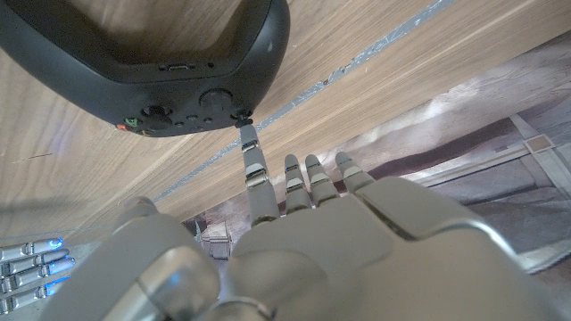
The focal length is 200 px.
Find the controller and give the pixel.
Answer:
(153, 62)

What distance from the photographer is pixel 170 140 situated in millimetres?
263

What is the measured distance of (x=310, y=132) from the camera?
0.38 metres

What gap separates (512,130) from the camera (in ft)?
1.18

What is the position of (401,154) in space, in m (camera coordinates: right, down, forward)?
(0.259, -0.021, 0.430)

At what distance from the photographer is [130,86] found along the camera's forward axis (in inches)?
4.54

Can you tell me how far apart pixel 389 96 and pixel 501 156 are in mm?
234

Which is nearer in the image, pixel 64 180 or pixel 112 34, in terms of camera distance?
pixel 112 34

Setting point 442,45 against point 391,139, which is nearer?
point 442,45

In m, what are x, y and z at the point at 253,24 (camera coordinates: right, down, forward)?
(-0.016, -0.078, 0.121)

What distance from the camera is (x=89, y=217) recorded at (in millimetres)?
441

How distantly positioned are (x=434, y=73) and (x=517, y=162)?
8.67 inches

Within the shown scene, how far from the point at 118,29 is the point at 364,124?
407mm

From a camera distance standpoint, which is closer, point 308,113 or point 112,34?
point 112,34

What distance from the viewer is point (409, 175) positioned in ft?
1.37

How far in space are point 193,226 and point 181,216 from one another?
4.49 inches

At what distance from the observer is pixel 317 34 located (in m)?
0.18

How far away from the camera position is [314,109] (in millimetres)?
302
